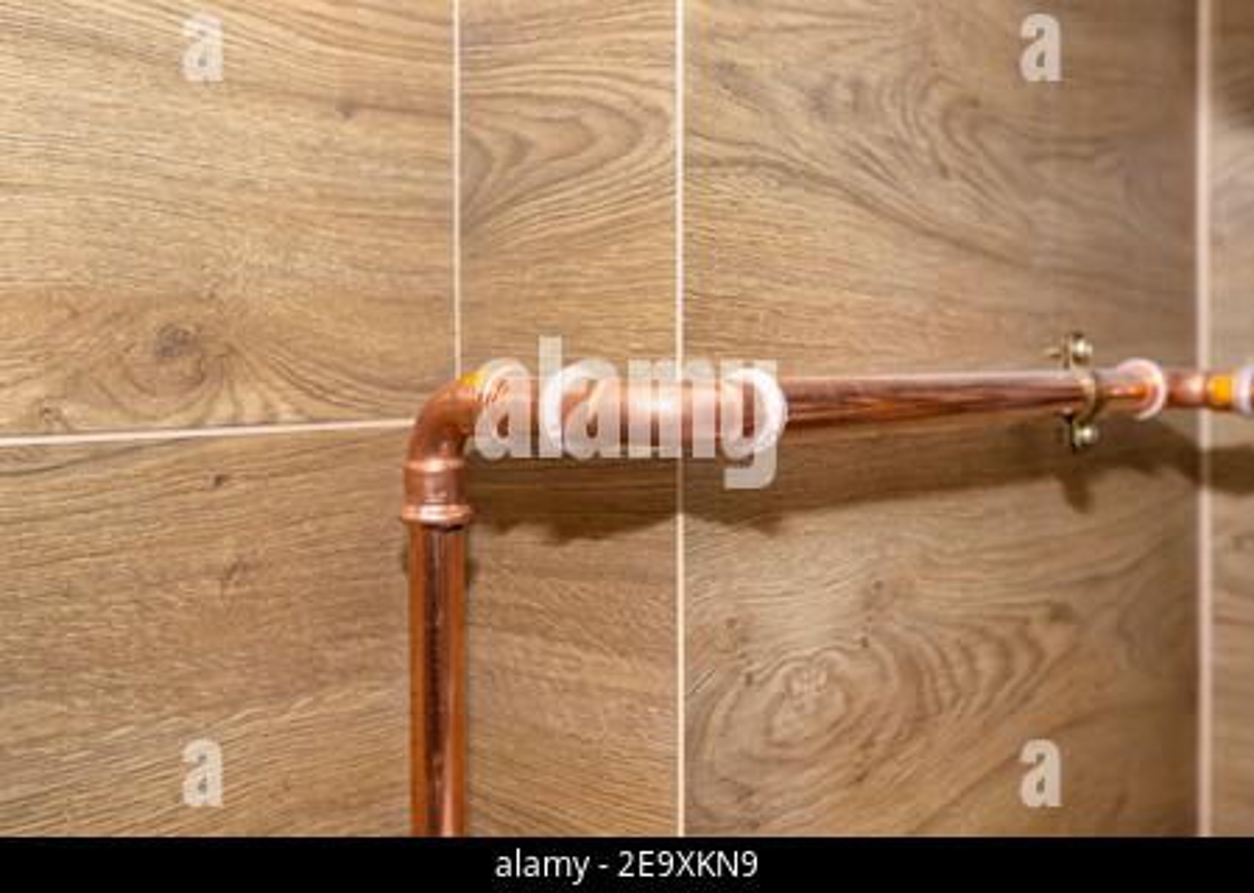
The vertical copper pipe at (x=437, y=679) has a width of 2.1 centimeters.
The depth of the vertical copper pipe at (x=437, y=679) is 77.9 centimeters.
